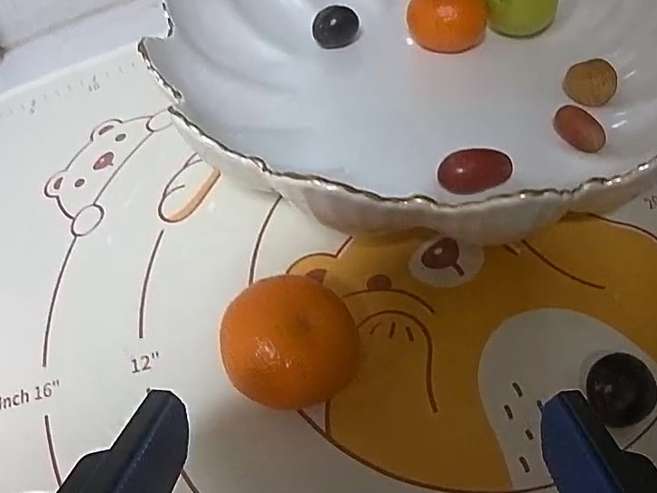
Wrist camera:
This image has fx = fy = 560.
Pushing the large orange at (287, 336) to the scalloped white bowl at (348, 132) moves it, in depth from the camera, farther
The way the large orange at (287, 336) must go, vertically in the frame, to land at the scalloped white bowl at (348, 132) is up.
